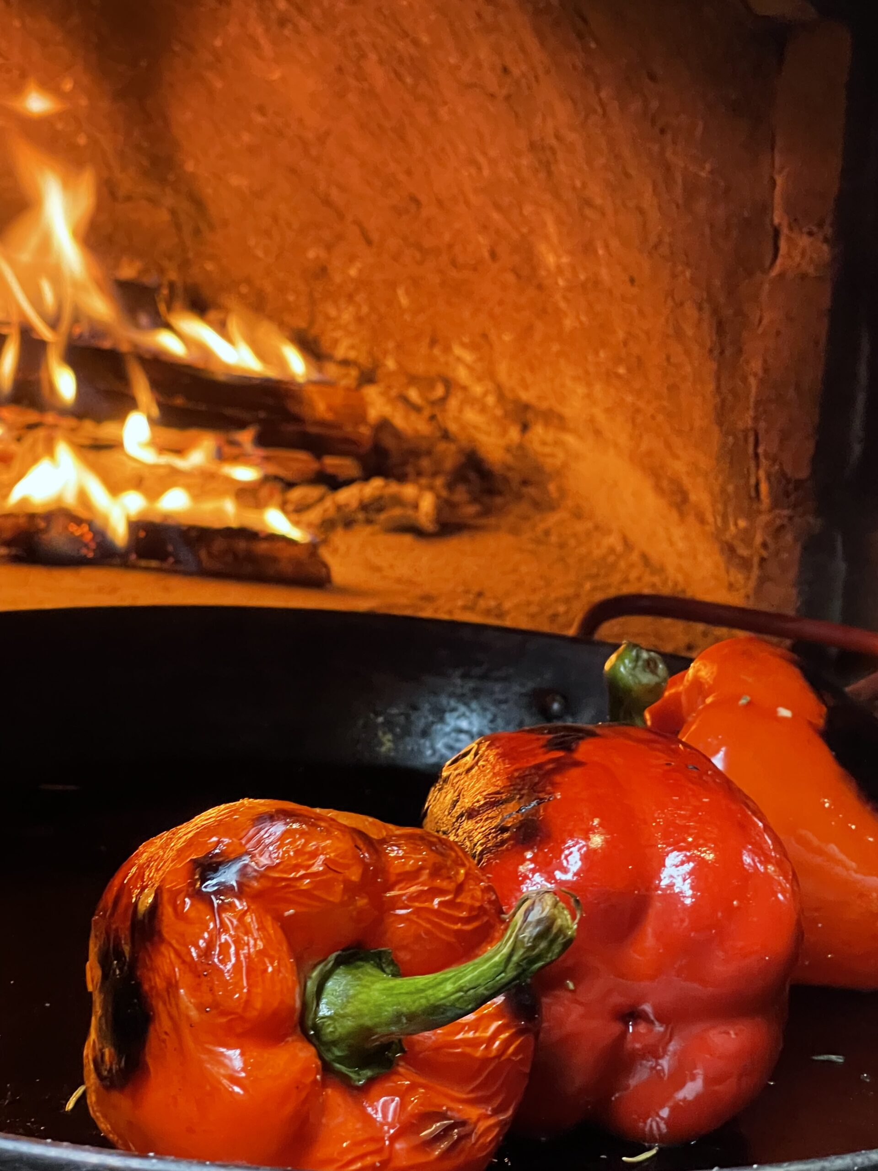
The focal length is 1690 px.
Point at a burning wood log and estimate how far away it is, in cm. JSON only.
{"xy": [203, 400], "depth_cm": 94.6}
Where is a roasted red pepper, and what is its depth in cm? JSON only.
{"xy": [639, 925], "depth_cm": 34.5}
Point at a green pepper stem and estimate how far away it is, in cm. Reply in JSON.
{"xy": [421, 1002], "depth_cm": 29.5}
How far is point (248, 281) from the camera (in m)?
0.97
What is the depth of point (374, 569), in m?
0.92
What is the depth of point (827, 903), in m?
0.40
